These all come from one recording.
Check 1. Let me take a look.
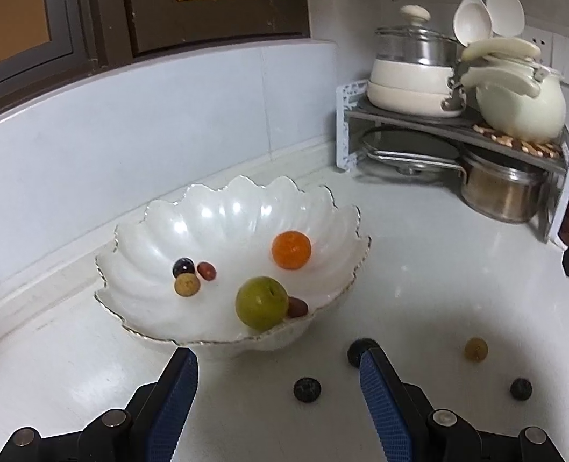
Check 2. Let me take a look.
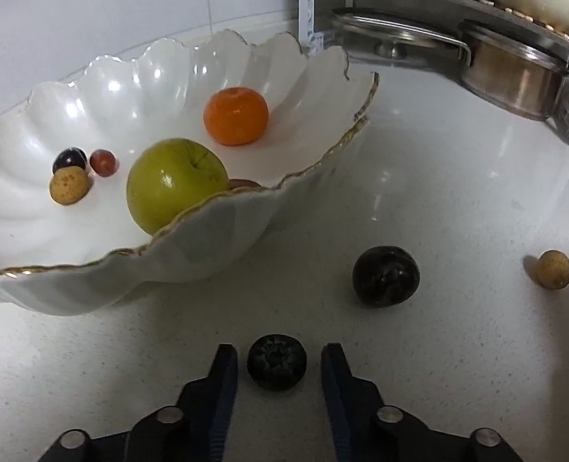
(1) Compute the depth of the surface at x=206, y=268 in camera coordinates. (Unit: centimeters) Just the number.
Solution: 11
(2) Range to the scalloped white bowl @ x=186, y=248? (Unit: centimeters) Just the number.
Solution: 9
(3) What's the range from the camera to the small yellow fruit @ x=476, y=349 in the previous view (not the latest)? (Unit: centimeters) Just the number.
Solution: 25
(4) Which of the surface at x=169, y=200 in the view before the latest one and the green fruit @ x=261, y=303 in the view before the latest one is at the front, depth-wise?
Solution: green fruit @ x=261, y=303 in the view before the latest one
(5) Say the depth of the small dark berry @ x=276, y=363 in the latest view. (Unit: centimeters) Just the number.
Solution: 11
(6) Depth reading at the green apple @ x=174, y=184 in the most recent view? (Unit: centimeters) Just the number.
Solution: 13
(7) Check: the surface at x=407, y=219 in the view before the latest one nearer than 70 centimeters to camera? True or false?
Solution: True.
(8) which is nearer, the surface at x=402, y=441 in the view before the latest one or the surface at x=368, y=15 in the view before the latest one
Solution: surface at x=402, y=441 in the view before the latest one
